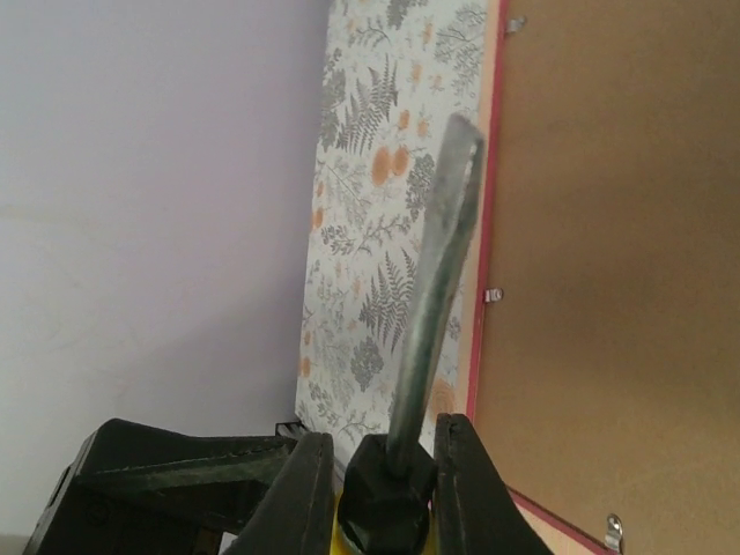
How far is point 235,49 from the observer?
0.685 metres

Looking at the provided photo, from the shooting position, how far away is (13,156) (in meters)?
0.579

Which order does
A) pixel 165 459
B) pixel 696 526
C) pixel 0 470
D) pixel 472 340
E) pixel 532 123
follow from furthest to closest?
pixel 0 470
pixel 472 340
pixel 532 123
pixel 696 526
pixel 165 459

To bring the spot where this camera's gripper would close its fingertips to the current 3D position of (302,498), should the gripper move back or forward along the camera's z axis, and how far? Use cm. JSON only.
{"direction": "back", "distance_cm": 2.8}

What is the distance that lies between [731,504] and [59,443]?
0.704 meters

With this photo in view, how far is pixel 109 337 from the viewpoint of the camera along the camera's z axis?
2.100 feet

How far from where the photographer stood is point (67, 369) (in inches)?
24.46

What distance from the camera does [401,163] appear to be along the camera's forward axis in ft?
1.566

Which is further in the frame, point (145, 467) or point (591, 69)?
point (591, 69)

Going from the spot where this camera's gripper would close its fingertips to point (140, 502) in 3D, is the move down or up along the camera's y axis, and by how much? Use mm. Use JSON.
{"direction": "down", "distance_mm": 36}

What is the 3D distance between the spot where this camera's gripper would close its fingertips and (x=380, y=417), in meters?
0.401

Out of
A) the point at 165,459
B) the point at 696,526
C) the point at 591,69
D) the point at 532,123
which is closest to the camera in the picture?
the point at 165,459

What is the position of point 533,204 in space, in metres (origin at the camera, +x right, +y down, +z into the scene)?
(0.099, -0.044, 0.305)

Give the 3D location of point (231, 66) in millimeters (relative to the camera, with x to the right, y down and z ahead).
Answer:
(-193, -294, 684)

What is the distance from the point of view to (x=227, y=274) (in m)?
0.701

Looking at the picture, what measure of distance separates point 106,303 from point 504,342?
0.534 m

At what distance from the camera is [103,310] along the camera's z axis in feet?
2.083

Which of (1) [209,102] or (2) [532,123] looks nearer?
(2) [532,123]

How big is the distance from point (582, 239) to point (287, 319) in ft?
1.756

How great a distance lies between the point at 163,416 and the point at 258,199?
0.334 m

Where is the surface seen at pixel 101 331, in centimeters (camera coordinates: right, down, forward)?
(-35.3, 7.1, 63.6)

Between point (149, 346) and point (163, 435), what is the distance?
573 millimetres

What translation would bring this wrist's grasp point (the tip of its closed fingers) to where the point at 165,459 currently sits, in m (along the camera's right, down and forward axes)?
(-0.056, 0.017, 0.042)

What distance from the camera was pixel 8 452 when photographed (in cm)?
60.0

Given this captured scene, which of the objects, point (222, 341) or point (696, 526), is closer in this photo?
point (696, 526)

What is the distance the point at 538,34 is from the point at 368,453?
30.7 centimetres

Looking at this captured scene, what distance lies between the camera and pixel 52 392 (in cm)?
61.6
